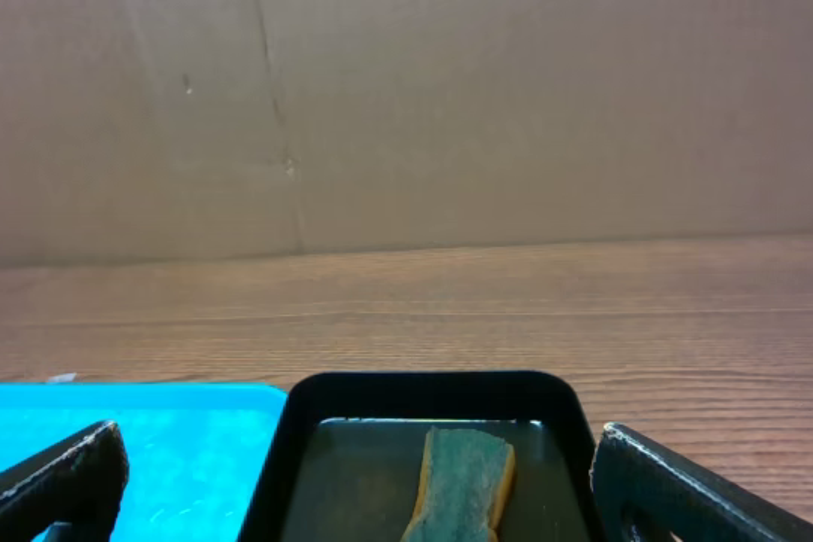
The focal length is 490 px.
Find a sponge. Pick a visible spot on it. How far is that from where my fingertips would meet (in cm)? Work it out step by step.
Where the fingertips would meet: at (356, 448), depth ~ 9.5 cm
Sponge: at (467, 479), depth ~ 26.8 cm
Ahead = object depth - fingertip depth = 26.8 - 9.5 = 17.3 cm
Right of the fingertips ~ 6.1 cm
Down from the fingertips ~ 8.1 cm
Distance = sqrt(ahead**2 + right**2 + down**2) = sqrt(17.3**2 + 6.1**2 + 8.1**2) = 20.1 cm
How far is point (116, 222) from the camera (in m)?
0.670
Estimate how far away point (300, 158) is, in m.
0.596
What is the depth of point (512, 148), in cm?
56.0
